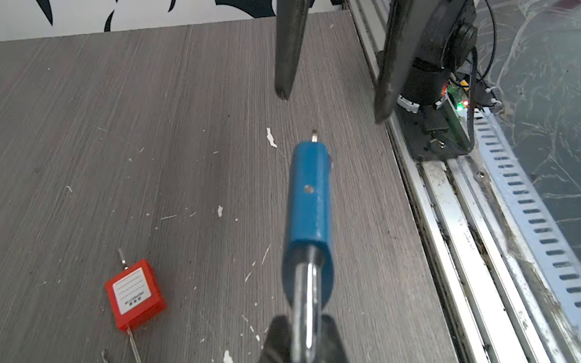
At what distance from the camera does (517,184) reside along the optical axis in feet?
1.214

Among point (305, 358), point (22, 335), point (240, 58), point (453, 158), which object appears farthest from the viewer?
point (240, 58)

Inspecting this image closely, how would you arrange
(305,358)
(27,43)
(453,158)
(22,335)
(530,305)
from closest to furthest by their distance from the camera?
(305,358) → (530,305) → (22,335) → (453,158) → (27,43)

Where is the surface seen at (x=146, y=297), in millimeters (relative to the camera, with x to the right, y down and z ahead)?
(-128, 95, 320)

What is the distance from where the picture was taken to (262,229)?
0.369 metres

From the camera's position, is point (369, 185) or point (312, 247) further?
point (369, 185)

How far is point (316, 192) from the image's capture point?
9.4 centimetres

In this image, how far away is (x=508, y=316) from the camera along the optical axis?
1.018 ft

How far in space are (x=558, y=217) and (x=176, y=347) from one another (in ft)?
1.272

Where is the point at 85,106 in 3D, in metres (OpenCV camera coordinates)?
(-0.303, -0.107, 0.502)

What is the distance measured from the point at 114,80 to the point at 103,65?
5.2 centimetres

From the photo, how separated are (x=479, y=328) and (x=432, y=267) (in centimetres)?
6.3

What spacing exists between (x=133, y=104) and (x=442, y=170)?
1.421 feet

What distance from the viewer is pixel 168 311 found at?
332mm

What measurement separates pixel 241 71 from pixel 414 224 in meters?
0.334

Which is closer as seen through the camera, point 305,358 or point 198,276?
point 305,358

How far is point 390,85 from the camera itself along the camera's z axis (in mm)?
118

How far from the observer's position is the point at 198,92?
50.1 centimetres

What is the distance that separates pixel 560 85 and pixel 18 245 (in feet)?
2.284

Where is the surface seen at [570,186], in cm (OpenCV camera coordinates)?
(30.7, 0.4, 36.3)

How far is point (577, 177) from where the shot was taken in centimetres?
36.8

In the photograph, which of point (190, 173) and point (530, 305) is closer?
point (530, 305)

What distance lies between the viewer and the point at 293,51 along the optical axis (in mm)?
118
